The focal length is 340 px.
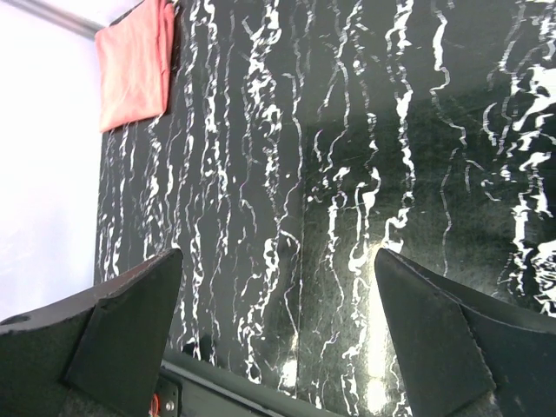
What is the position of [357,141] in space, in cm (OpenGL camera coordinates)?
(9.0, 8.4, -40.2)

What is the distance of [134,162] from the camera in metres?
0.712

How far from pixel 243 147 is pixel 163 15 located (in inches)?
13.82

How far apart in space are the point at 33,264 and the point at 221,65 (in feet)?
1.952

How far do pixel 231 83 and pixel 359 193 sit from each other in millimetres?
290

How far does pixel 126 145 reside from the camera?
0.737 m

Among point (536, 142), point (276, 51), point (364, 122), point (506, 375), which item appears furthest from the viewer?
point (276, 51)

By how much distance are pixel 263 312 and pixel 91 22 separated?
0.803m

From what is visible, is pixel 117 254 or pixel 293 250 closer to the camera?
pixel 293 250

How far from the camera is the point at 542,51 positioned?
29.7cm

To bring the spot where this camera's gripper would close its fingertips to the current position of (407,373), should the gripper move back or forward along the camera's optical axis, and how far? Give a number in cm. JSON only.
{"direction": "back", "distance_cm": 3.3}

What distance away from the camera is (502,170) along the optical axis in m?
0.311

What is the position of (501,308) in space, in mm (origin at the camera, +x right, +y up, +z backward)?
(55, -24, -84)

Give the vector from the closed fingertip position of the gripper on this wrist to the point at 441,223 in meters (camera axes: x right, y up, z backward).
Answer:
(0.163, 0.008, -0.191)

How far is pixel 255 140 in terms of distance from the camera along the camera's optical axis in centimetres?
50.2

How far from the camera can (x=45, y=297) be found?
29.63 inches

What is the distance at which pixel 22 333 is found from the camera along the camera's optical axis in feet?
0.198

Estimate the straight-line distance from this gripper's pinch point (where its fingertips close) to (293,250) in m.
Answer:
0.302

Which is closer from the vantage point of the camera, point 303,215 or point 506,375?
point 506,375

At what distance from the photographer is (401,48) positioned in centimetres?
37.5

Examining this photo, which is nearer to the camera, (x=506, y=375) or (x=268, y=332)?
(x=506, y=375)

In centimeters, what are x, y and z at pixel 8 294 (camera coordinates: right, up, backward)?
(-56.9, -17.2, -70.0)

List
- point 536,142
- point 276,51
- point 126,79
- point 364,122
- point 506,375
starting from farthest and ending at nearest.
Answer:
point 126,79 → point 276,51 → point 364,122 → point 536,142 → point 506,375

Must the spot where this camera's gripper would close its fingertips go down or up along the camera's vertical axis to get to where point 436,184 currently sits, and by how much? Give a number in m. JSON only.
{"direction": "up", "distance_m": 0.048}

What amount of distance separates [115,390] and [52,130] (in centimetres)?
85.3

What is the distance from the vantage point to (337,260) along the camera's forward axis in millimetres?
408

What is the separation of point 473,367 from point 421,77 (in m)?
0.352
